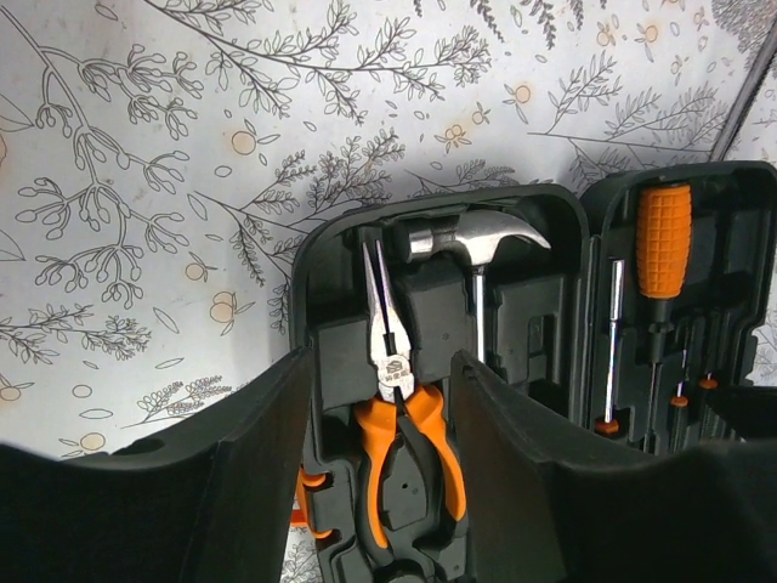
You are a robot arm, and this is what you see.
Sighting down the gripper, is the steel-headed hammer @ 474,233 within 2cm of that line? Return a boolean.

False

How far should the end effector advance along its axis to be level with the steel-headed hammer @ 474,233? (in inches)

2.8in.

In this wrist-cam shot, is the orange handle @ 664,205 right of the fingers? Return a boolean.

True

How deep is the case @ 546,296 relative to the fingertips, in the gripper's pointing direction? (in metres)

0.066m.

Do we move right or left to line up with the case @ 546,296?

Right.

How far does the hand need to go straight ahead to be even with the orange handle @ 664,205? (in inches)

4.5in.

